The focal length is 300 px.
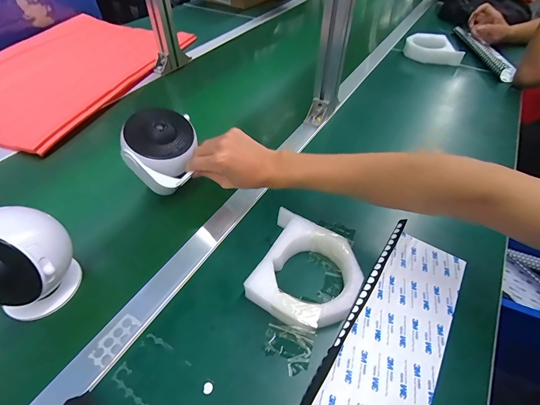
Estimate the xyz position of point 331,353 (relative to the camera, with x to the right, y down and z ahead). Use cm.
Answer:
(6.5, 15.9, 32.0)

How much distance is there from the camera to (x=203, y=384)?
0.314 m

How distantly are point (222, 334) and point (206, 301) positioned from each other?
4.4 centimetres

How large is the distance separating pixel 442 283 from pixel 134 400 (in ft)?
1.249

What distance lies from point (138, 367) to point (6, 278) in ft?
0.526

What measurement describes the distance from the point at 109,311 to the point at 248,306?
3.875 feet

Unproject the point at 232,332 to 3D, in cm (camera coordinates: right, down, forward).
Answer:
(-4.3, 14.8, 34.5)

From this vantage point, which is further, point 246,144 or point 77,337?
point 77,337

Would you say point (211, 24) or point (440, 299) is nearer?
point (440, 299)

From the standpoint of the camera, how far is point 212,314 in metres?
0.357

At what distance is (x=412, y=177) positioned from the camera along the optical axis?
0.341 meters

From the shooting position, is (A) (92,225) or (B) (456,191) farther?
(A) (92,225)

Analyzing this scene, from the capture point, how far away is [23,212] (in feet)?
1.083

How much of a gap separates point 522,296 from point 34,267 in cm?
101.1

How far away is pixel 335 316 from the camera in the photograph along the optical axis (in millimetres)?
332

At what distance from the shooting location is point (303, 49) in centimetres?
158.9

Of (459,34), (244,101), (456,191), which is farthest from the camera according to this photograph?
(244,101)

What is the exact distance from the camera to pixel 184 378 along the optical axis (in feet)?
1.043

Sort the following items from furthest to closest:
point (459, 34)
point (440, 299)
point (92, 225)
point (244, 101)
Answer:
point (244, 101) > point (92, 225) > point (459, 34) > point (440, 299)

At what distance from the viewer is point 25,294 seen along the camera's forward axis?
12.64 inches

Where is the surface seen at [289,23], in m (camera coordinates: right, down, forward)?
(0.097, -0.893, 1.505)

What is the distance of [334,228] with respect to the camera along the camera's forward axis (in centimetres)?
45.6

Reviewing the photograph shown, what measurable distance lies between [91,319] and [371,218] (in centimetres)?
133.2
